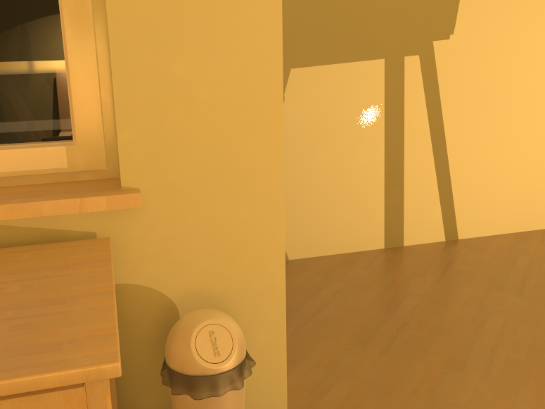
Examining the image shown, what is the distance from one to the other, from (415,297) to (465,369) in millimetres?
638

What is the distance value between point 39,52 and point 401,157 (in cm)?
224

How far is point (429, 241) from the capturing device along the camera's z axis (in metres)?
3.67

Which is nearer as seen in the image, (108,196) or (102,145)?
(108,196)

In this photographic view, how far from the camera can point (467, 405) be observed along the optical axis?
2134 millimetres

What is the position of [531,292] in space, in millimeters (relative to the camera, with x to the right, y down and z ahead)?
(1250, 424, 2990)

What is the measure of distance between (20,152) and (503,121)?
278cm

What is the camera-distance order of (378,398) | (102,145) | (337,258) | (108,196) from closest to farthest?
(108,196)
(102,145)
(378,398)
(337,258)

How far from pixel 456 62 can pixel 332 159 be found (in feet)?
2.88

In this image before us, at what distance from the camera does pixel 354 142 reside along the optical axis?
11.1 ft

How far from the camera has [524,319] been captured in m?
2.72

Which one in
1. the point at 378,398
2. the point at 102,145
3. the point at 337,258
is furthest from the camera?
the point at 337,258

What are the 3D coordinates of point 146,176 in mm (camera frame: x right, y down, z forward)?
(-343, -77, 1711)

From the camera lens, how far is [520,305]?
112 inches

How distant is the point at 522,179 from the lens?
3731 mm

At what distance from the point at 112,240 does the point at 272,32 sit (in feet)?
2.37

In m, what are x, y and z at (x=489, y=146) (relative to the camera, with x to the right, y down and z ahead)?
(1.27, -0.34, 3.61)

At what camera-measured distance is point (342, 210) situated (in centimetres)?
347

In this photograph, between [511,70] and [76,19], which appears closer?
[76,19]

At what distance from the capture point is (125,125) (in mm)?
1660

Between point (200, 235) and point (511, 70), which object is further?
point (511, 70)

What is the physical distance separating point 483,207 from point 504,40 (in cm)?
97

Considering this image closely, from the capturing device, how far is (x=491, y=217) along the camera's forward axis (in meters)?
3.74
